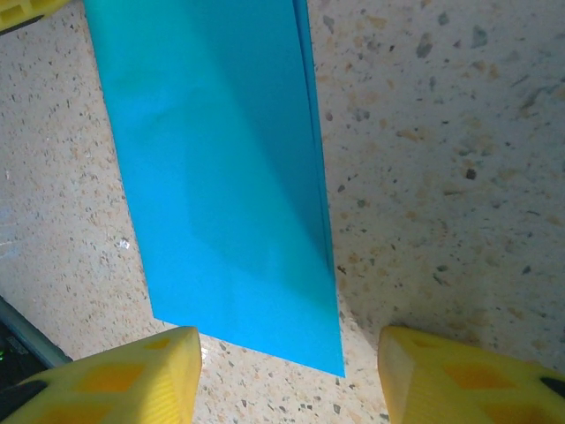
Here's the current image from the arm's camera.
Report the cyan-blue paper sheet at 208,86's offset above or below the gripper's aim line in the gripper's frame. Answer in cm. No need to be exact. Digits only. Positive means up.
6

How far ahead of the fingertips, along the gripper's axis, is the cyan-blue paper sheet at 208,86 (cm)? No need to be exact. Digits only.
5

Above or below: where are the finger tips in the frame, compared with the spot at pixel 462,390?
above

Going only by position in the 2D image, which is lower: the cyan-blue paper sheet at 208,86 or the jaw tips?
the jaw tips

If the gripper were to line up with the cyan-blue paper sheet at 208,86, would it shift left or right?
left

